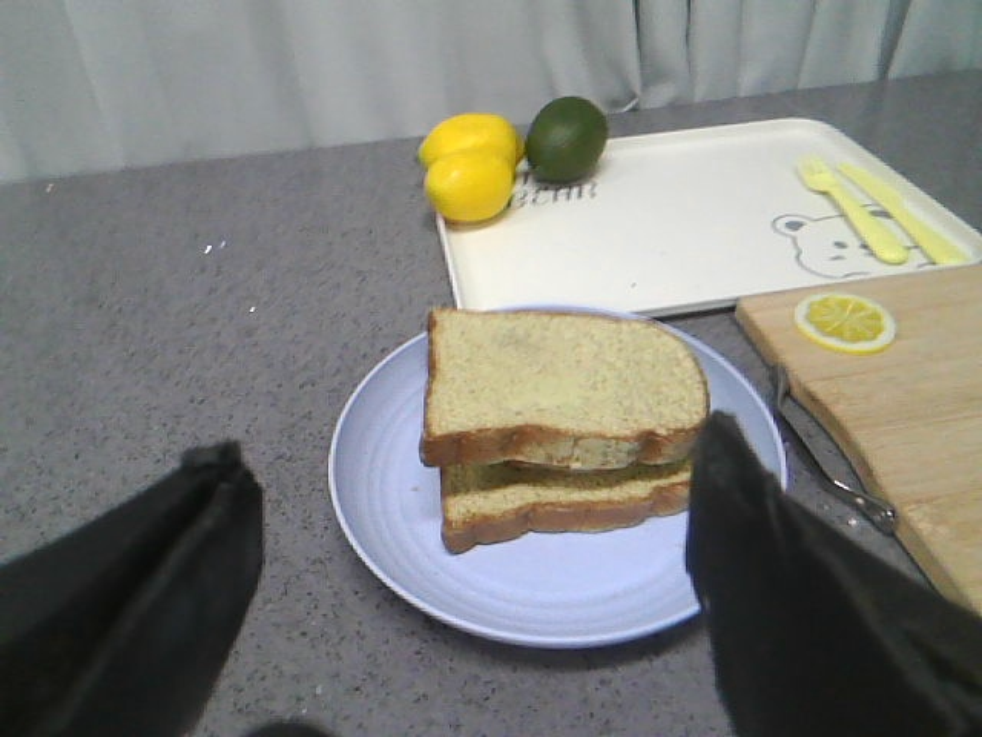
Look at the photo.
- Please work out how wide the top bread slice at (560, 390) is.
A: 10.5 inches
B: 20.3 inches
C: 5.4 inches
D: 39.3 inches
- C: 5.4 inches
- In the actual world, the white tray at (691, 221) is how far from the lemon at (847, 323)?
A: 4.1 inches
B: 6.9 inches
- B: 6.9 inches
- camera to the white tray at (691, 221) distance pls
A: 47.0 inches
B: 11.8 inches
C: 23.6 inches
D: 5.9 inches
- C: 23.6 inches
